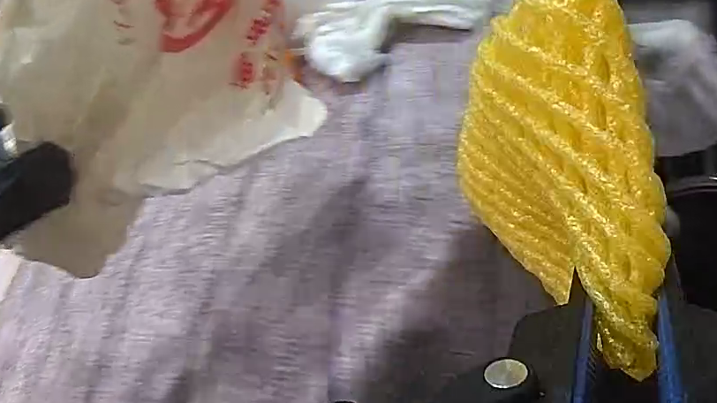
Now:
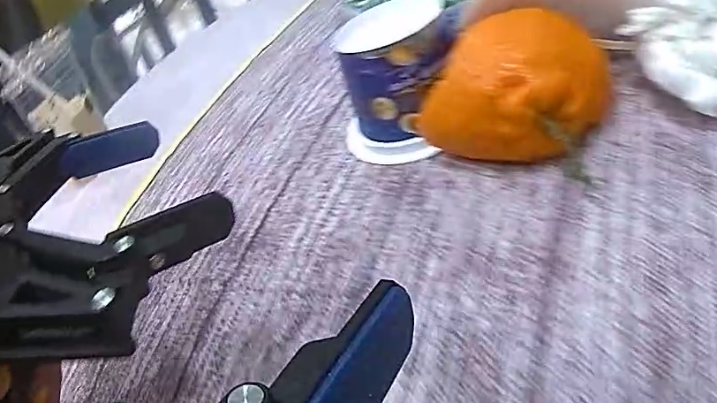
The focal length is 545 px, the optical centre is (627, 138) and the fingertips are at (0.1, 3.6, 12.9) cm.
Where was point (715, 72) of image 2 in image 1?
[360, 50]
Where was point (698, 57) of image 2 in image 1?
[346, 42]
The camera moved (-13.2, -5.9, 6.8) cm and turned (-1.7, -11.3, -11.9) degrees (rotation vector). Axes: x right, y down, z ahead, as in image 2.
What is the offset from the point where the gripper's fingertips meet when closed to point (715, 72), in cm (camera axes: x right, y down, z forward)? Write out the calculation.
In image 1: (360, 50)
Lens distortion: too large to triangulate
Estimated depth: about 26.1 cm
Right of the camera = (x - centre x) * depth / focal length = (715 - 627) * 26.1 / 545 = 4.2 cm
Down from the camera = (y - centre y) * depth / focal length = (72 - 138) * 26.1 / 545 = -3.2 cm
Offset = (right, down, depth) - fingertips = (4.2, -3.2, 26.1) - (0.1, 3.6, 12.9) = (4.1, -6.8, 13.2) cm
Would the fingertips close on that exact spot? no
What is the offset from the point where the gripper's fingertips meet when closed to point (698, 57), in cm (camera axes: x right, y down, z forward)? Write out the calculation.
In image 1: (346, 42)
Lens distortion: too large to triangulate
Estimated depth: about 25.9 cm
Right of the camera = (x - centre x) * depth / focal length = (698 - 627) * 25.9 / 545 = 3.4 cm
Down from the camera = (y - centre y) * depth / focal length = (57 - 138) * 25.9 / 545 = -3.8 cm
Offset = (right, down, depth) - fingertips = (3.4, -3.8, 25.9) - (0.1, 3.6, 12.9) = (3.3, -7.4, 13.0) cm
Would the fingertips close on that exact spot? no
